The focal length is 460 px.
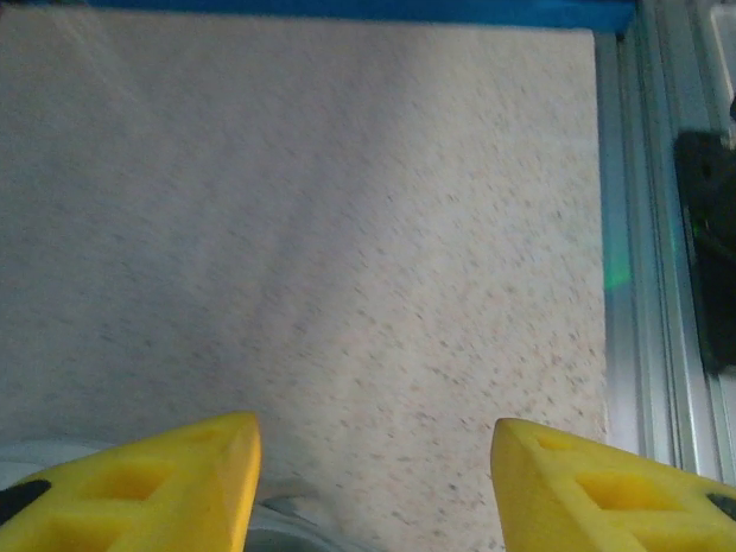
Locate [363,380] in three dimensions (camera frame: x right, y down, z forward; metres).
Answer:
(-0.003, 0.064, 0.283)

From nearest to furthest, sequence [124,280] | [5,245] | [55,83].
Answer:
[124,280], [5,245], [55,83]

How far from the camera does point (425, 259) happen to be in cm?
32.5

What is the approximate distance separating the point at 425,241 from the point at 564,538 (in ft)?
0.917

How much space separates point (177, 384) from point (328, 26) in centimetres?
39.9

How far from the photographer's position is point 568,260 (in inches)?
12.36

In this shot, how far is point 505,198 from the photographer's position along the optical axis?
1.138 ft

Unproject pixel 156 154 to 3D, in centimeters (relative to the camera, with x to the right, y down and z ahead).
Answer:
(-18.9, -10.8, 40.9)

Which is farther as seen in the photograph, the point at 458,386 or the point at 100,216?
the point at 100,216

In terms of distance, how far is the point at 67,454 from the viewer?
0.237 m

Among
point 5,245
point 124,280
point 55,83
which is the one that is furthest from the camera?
point 55,83

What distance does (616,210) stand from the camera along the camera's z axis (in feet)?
1.102

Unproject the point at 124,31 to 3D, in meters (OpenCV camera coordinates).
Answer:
(-0.281, -0.282, 0.525)

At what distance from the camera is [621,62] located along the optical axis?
0.435 meters

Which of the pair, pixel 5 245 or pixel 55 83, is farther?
pixel 55 83

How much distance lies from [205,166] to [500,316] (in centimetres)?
27.2

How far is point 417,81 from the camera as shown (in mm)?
430

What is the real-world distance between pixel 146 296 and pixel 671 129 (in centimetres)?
42.9

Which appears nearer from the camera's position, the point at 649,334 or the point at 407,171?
the point at 649,334

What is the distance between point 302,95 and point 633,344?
1.134 ft

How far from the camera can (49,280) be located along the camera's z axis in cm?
34.5

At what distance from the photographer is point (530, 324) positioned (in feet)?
0.958

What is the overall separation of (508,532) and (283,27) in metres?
0.536
